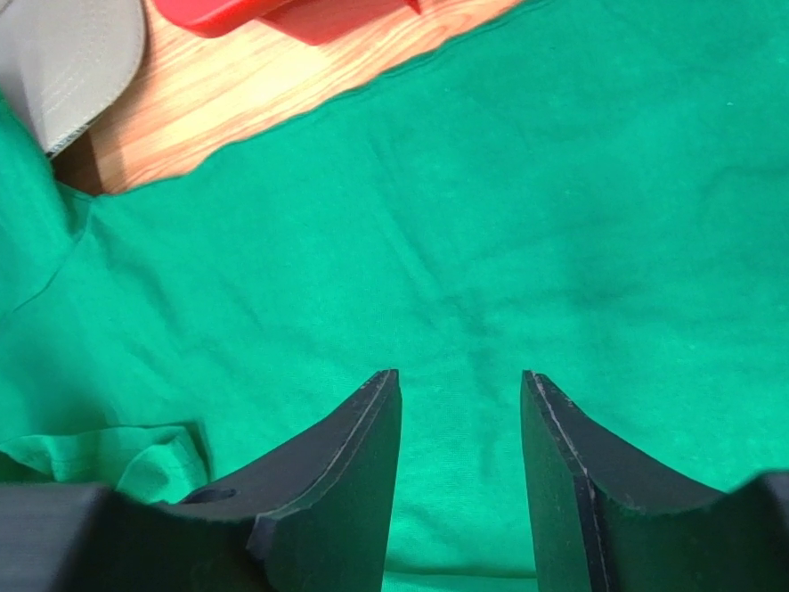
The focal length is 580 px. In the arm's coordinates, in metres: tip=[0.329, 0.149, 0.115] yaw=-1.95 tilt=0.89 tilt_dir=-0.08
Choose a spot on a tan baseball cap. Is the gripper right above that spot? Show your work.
Tan baseball cap: pixel (58, 47)
Where the gripper would land: (542, 348)
Gap right in the picture ~ -0.240 m
Gap up in the picture ~ 0.150 m
Picture right, in the arm's axes = (cos(yaw), sin(yaw)) = (cos(-1.95), sin(-1.95)) = (-0.370, -0.929)
Picture up, in the arm's axes = (-sin(yaw), cos(yaw)) = (0.929, -0.370)
Move = gap right * picture right + gap up * picture up = -0.240 * (-0.370, -0.929) + 0.150 * (0.929, -0.370) = (0.228, 0.167) m
Goal = tip + move = (0.329, 0.149) + (0.228, 0.167) = (0.557, 0.316) m
Length of the move = sqrt(0.228**2 + 0.167**2) = 0.283 m
Lined up (within 0.02 m)? 0.283 >= 0.02, so no
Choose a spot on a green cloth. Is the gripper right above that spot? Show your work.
Green cloth: pixel (679, 203)
Where the gripper would land: (542, 348)
Gap right in the picture ~ 0.054 m
Gap up in the picture ~ 0.057 m
Picture right, in the arm's axes = (cos(yaw), sin(yaw)) = (cos(-1.95), sin(-1.95)) = (-0.370, -0.929)
Picture up, in the arm's axes = (-sin(yaw), cos(yaw)) = (0.929, -0.370)
Move = gap right * picture right + gap up * picture up = 0.054 * (-0.370, -0.929) + 0.057 * (0.929, -0.370) = (0.033, -0.071) m
Goal = tip + move = (0.329, 0.149) + (0.033, -0.071) = (0.362, 0.078) m
Length of the move = sqrt(0.033**2 + (-0.071)**2) = 0.078 m
Lined up (within 0.02 m)? 0.078 >= 0.02, so no
